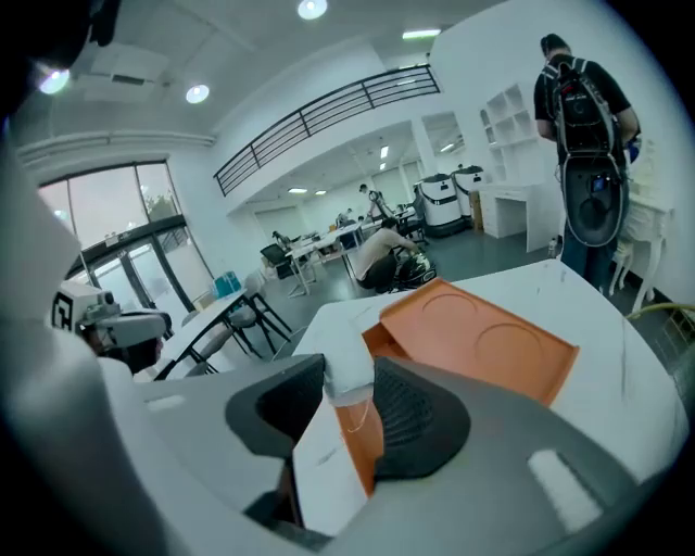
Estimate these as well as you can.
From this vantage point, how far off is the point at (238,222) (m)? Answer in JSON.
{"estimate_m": 4.32}

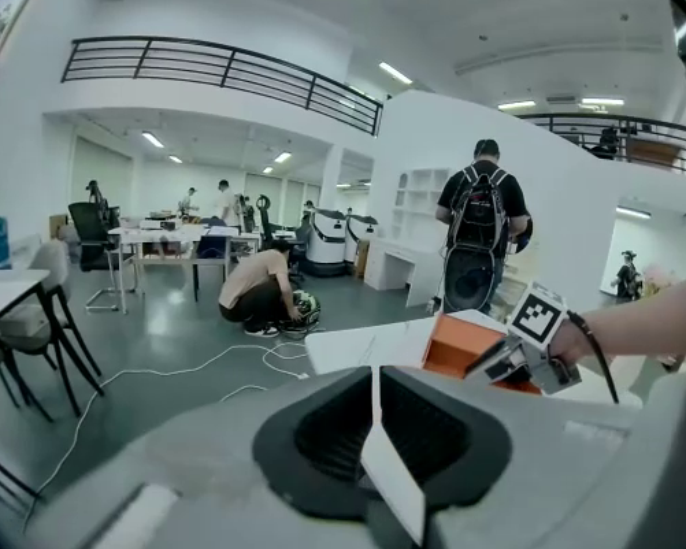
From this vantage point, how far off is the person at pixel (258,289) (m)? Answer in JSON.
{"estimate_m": 1.53}

